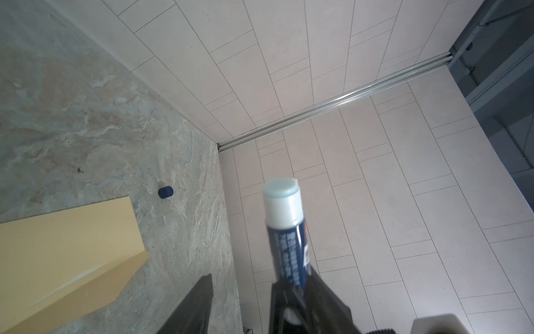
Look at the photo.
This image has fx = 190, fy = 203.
The left-right offset of the envelope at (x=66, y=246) with respect to the end effector is 10.9 inches to the left.
The z-distance from the camera to the cap is 18.0 inches.
The side of the gripper that the cap is on is the left.
Ignoring sideways offset, the envelope is ahead of the fingertips along the tool axis by 5.7 inches.
